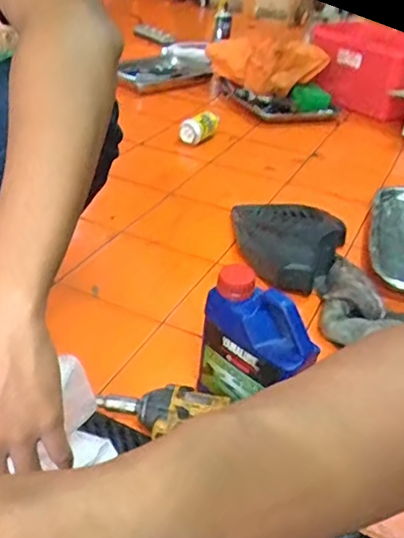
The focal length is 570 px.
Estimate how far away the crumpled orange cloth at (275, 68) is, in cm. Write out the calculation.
Edges: (206, 50), (327, 65)
True size: about 36.1 cm
Size in pixels = sqrt((327 - 206)^2 + (65 - 50)^2) = 122 px
Distance = focal length * true size / size in pixels = 570 * 36.1 / 122 = 168.7 cm
